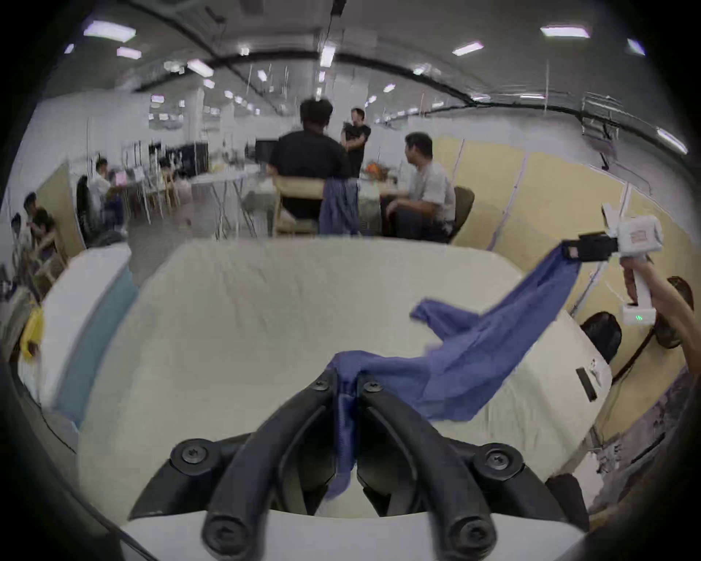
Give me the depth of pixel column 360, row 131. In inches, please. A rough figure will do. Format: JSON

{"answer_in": 108}

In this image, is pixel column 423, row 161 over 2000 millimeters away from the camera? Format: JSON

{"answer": false}

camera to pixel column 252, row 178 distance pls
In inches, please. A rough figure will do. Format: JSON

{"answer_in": 65}

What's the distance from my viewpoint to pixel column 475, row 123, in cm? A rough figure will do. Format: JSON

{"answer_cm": 519}

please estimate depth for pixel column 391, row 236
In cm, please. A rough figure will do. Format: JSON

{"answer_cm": 158}

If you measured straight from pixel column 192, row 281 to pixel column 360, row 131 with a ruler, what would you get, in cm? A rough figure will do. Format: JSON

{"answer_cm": 328}

